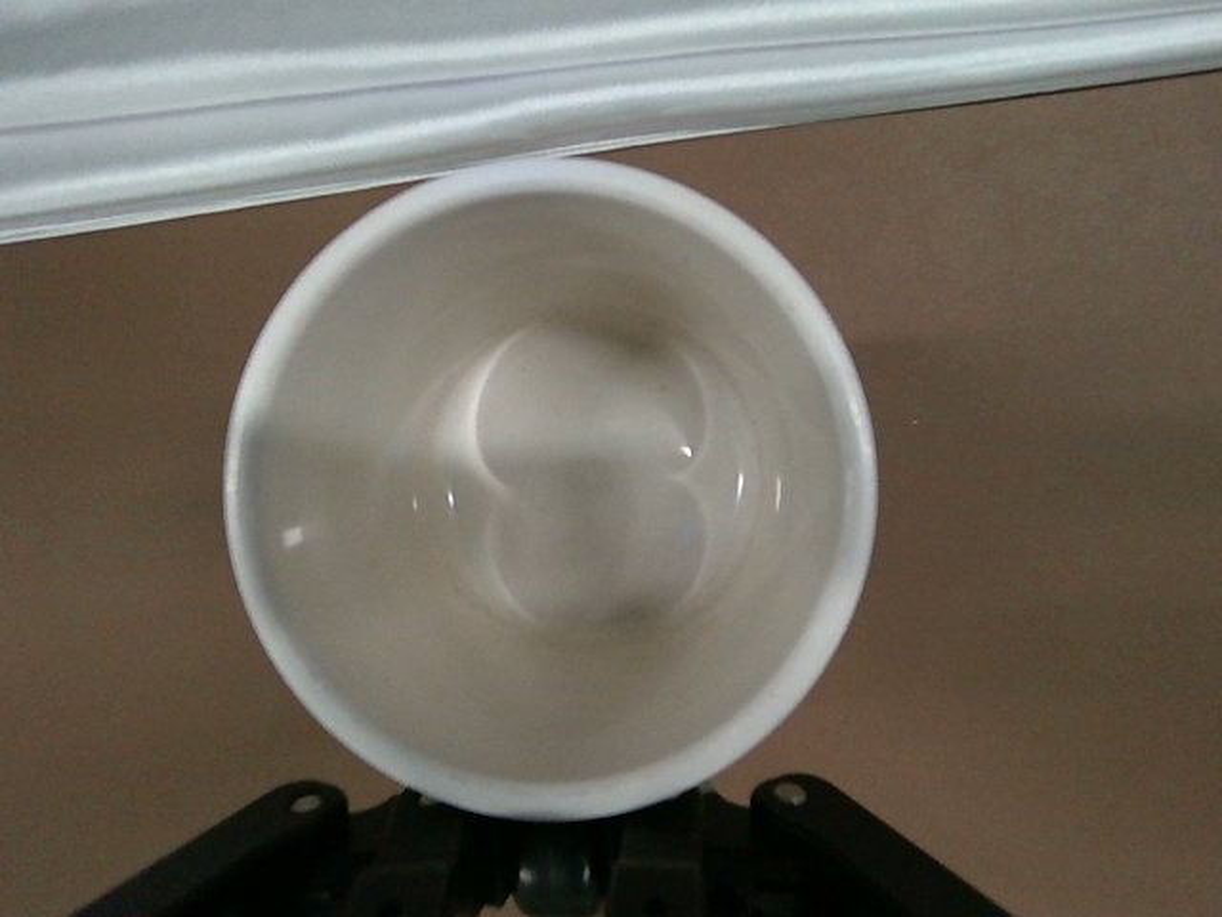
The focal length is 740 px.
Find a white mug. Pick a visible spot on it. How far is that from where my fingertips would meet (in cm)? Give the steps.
Where the fingertips would meet: pixel (566, 730), depth: about 16.4 cm
White mug: pixel (554, 478), depth: about 19.9 cm
Forward = object depth - fingertip depth = 19.9 - 16.4 = 3.5 cm
Right of the fingertips: about -0.5 cm
Down from the fingertips: about -5.5 cm
Total distance = sqrt(forward^2 + right^2 + down^2) = sqrt(3.5^2 + (-0.5)^2 + (-5.5)^2) = 6.5 cm
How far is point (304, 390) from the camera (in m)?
0.127
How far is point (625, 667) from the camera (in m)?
0.169
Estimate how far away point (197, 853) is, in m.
0.102
